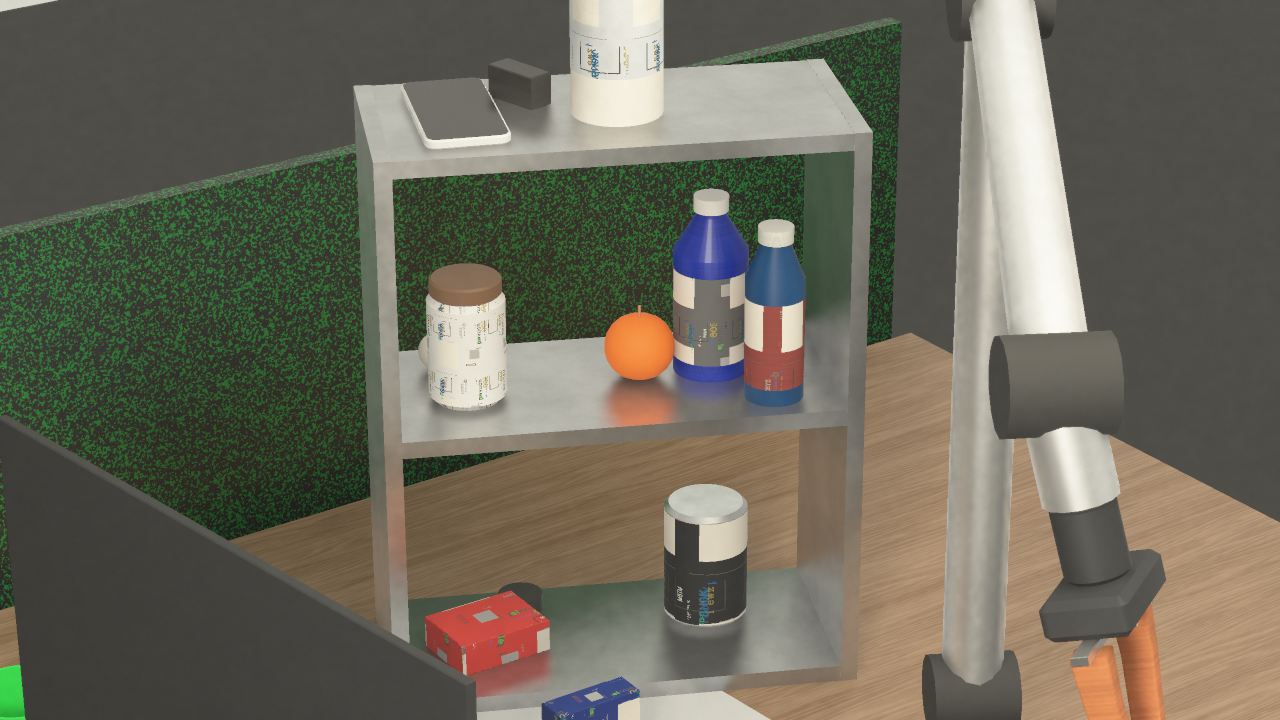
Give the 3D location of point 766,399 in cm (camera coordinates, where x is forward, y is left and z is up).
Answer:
(267.1, -10.6, -3.3)

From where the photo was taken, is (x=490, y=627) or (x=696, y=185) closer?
(x=490, y=627)

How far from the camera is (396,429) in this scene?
2605 millimetres

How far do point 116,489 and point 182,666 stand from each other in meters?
0.127

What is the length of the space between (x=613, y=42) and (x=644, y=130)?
7.6 centimetres

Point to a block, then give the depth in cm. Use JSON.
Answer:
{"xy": [519, 84], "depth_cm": 261.8}

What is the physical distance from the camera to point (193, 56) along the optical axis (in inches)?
271.86

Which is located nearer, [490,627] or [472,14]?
[490,627]

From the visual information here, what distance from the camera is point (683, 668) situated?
2.765m

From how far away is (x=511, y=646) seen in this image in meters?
2.770

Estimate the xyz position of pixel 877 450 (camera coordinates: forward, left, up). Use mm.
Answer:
(3192, -238, -91)

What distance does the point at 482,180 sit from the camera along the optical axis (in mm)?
3108

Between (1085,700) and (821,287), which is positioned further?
(821,287)

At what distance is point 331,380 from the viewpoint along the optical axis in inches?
121.40

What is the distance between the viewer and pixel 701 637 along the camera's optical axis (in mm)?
2815

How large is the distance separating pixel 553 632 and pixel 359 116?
20.01 inches

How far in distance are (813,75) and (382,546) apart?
54.2cm

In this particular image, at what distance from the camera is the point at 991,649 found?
2.409 m

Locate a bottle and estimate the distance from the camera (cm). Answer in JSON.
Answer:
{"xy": [709, 293], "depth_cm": 268.3}
